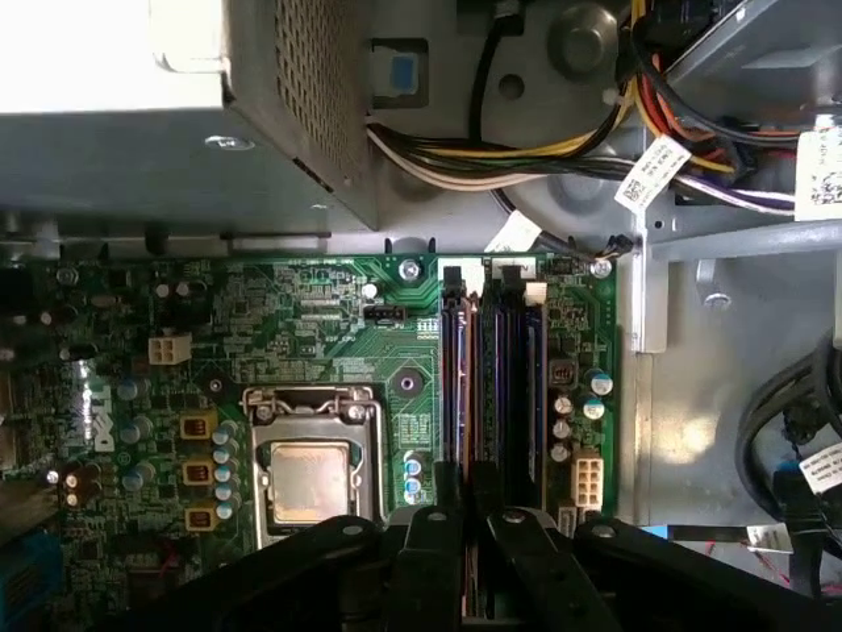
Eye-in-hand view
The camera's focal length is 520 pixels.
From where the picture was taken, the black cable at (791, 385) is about 20.7cm away.
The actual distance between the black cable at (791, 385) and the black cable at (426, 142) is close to 17.3cm.
